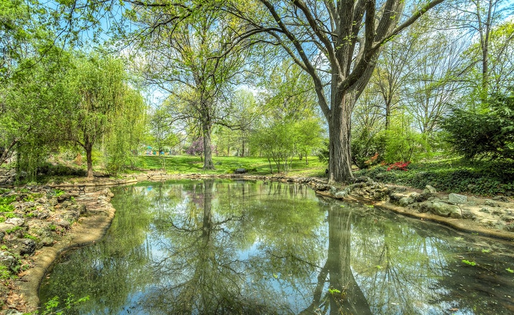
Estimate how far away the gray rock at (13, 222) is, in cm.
420.7
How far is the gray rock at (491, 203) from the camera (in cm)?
537.9
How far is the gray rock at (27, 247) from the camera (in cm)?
364.8
